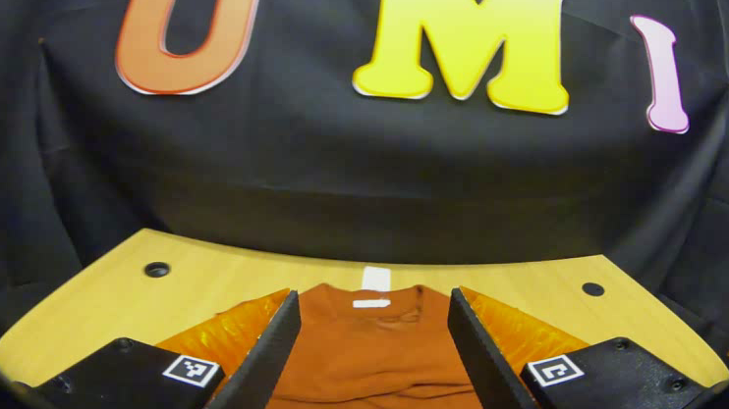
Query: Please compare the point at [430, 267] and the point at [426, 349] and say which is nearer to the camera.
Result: point at [426, 349]
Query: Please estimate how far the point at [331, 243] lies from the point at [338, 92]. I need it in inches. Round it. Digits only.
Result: 12
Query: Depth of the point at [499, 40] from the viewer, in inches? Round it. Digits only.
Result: 16
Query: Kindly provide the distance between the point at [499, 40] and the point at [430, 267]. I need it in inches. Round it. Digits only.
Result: 19
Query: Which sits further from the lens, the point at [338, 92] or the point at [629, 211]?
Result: point at [629, 211]
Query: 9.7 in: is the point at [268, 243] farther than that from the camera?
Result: yes
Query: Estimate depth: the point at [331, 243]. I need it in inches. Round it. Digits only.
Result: 22
